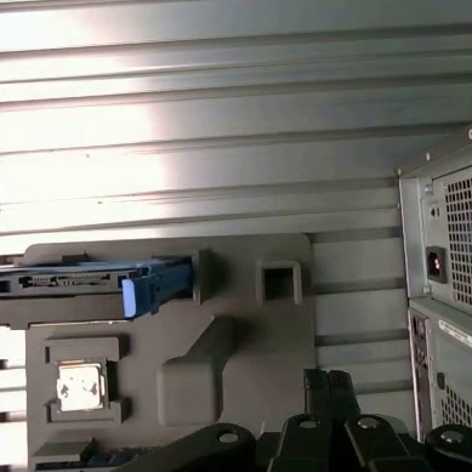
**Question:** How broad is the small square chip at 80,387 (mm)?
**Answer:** Maybe 35 millimetres.

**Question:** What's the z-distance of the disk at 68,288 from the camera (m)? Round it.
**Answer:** Looks like 0.22 metres.

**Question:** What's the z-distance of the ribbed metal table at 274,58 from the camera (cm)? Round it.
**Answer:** The depth is 38 centimetres.

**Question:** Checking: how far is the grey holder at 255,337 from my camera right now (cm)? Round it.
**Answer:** 36 centimetres from the camera.

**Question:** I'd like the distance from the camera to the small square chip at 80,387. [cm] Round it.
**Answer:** About 35 centimetres.

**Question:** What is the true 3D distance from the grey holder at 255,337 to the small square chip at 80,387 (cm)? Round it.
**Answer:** roughly 13 centimetres

